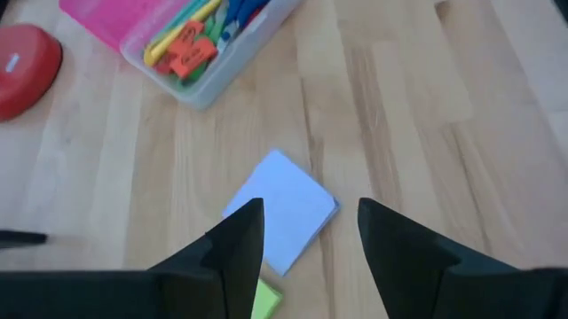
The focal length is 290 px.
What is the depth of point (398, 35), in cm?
27.8
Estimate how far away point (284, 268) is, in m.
0.225
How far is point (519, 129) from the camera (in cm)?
22.2
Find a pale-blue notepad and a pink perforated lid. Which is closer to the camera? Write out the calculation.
Pale-blue notepad: pixel (300, 205), depth ≈ 22.9 cm
Pink perforated lid: pixel (109, 17), depth ≈ 37.2 cm
Depths: 22.9 < 37.2
Answer: pale-blue notepad
